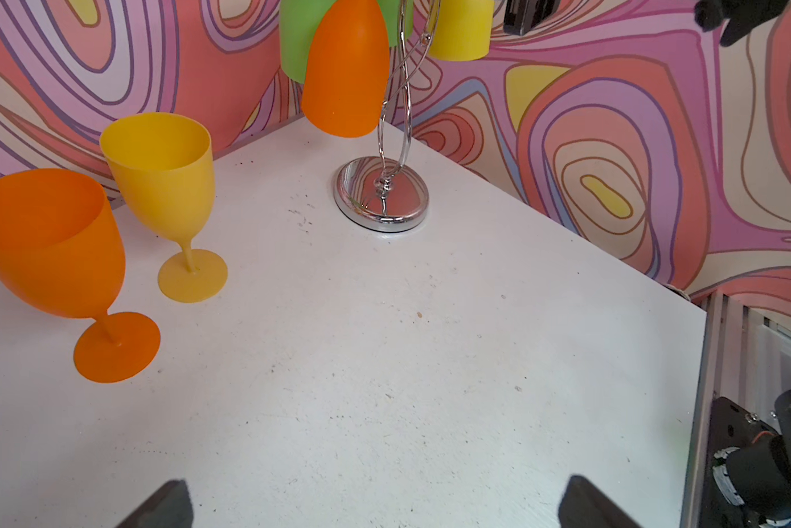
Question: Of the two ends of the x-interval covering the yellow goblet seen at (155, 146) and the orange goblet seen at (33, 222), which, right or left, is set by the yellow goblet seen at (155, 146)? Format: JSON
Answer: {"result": "right"}

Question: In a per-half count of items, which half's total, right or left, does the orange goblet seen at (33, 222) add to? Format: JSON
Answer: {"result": "left"}

